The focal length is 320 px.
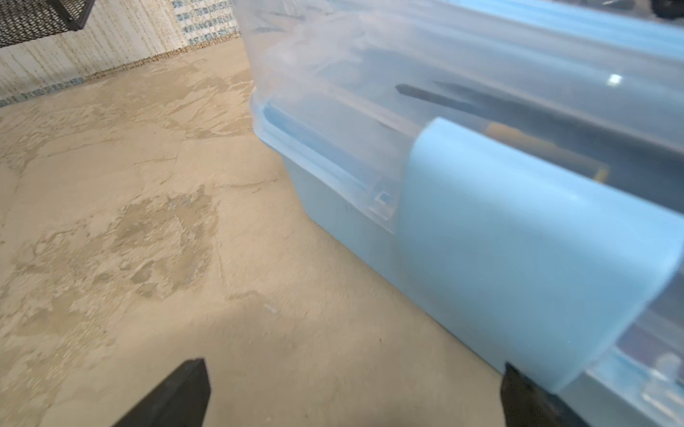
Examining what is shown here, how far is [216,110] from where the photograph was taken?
0.30m

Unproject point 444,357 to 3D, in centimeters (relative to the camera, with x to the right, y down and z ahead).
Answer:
(4.7, 6.1, 15.1)

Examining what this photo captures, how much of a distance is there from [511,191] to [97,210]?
283 millimetres

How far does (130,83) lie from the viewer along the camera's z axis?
35.6 centimetres

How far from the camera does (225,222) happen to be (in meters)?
0.22

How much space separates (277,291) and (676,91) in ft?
0.56

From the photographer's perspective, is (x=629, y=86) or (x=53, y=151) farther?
(x=53, y=151)

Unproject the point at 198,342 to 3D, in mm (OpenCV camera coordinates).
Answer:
(-75, 63, 176)

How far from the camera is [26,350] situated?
0.19 metres

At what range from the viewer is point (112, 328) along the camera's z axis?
0.622 ft

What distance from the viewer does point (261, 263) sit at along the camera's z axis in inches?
7.74

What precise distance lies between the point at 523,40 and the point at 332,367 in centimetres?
14.4

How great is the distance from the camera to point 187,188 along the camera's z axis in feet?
0.80

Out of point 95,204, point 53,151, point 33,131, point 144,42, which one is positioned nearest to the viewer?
point 95,204

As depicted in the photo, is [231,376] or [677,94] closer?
[677,94]

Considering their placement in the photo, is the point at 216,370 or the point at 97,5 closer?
the point at 216,370

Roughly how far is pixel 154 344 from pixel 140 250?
0.218 feet

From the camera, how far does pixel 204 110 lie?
302 mm

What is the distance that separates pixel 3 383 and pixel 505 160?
0.26 meters

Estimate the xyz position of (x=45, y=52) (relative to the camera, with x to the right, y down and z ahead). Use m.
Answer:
(-0.348, -0.178, 0.380)

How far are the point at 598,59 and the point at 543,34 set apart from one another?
13mm

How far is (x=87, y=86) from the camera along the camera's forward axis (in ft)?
1.21

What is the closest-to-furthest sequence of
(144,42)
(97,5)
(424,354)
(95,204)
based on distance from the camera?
1. (424,354)
2. (95,204)
3. (97,5)
4. (144,42)
